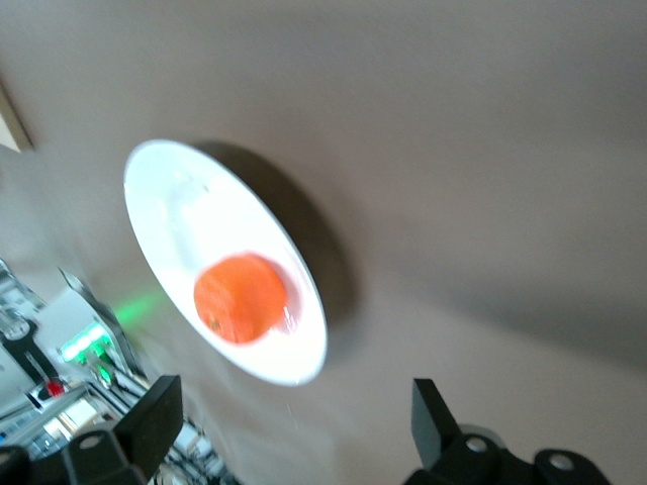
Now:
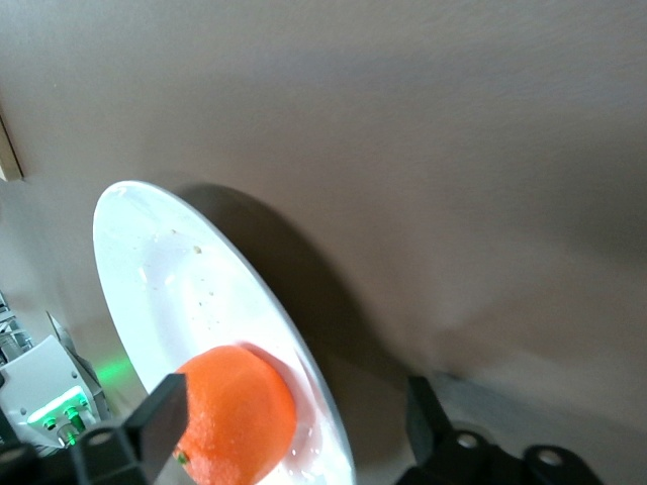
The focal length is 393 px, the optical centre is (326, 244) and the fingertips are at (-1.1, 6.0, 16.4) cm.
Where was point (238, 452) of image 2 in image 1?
[251, 315]
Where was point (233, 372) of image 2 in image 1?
[241, 266]
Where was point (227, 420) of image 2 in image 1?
[242, 296]
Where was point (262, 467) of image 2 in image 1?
[264, 324]
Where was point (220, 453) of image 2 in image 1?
[239, 316]
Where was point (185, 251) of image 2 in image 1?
[196, 190]
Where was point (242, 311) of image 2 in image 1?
[241, 227]
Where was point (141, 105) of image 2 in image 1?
[152, 84]
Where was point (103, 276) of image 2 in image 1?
[133, 217]
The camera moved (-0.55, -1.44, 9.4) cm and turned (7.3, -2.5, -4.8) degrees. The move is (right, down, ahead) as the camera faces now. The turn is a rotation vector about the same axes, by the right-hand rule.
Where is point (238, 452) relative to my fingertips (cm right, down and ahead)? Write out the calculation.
Same point in image 1: (251, 315)
Lens distortion: small
Without the rotation = (251, 315) rotated by (-7.3, 2.5, 4.8) degrees = (259, 361)
Parallax in y = 361 - 452 = -91 px
Pixels from centre = 361 - 244 = 117 px
Depth = (focal length * move down - pixels from centre * move ahead) / parallax = (393 * (-1.44) - 117 * 9.4) / (-91) = (-565.92 - 1099.8) / (-91) = -1665.72 / (-91) = 18.3 cm
Right of the camera ≈ -4.2 cm
Down from the camera ≈ 9.8 cm
From the fingertips = (right, down, depth) - fingertips = (-4.2, 9.8, 18.3) - (-1.1, 6.0, 16.4) = (-3.1, 3.8, 1.9) cm
Between the fingers? no
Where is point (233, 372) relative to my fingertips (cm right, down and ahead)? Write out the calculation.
Same point in image 1: (241, 266)
Lens distortion: small
Without the rotation = (241, 266) rotated by (-7.3, 2.5, 4.8) degrees = (254, 310)
Parallax in y = 310 - 372 = -62 px
Pixels from centre = 310 - 244 = 66 px
Depth = (focal length * move down - pixels from centre * move ahead) / parallax = (393 * (-1.44) - 66 * 9.4) / (-62) = (-565.92 - 620.4) / (-62) = -1186.32 / (-62) = 19.1 cm
Right of the camera = (x - centre x) * depth / focal length = (233 - 326) * 19.1 / 393 = -4.5 cm
Down from the camera = (y - centre y) * depth / focal length = (372 - 244) * 19.1 / 393 = 6.2 cm
From the fingertips = (right, down, depth) - fingertips = (-4.5, 6.2, 19.1) - (-1.1, 6.0, 16.4) = (-3.4, 0.2, 2.7) cm
Between the fingers? no
